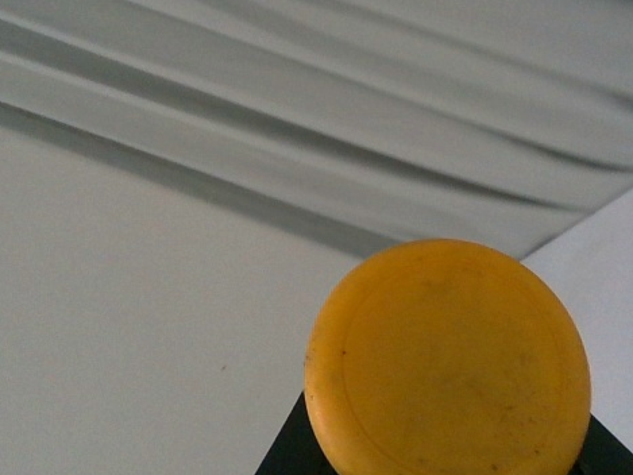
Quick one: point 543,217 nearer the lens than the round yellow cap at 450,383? No.
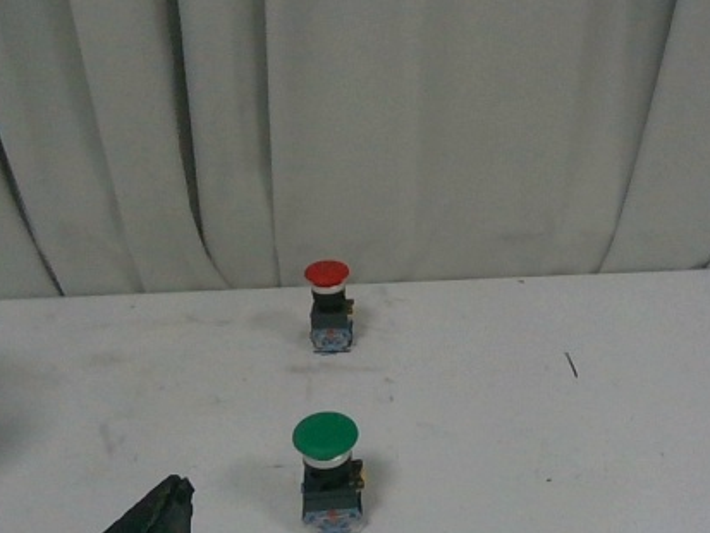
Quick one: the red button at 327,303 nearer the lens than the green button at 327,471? No.
